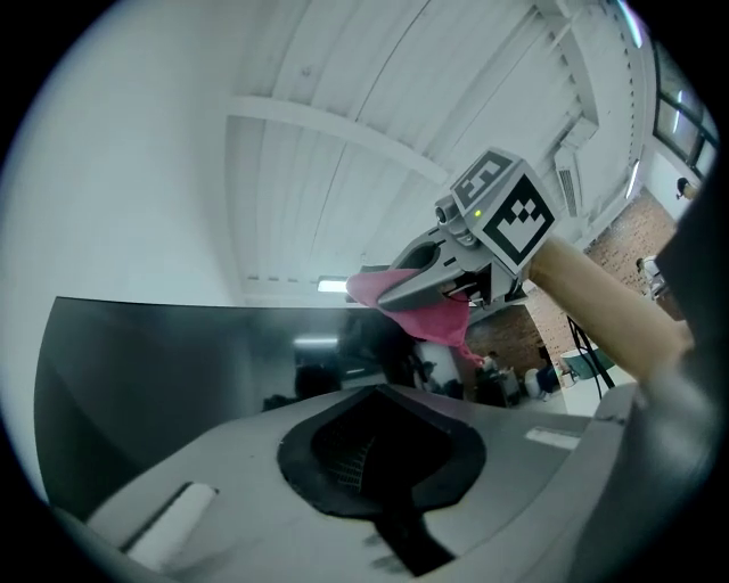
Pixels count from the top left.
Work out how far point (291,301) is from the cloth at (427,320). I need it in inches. 86.0 inches
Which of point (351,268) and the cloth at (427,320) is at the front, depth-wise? the cloth at (427,320)
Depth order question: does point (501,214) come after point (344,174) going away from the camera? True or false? false
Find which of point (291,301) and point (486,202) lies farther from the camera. point (291,301)
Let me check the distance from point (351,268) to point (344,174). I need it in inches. 42.5 inches
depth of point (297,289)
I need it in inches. 79.7 inches
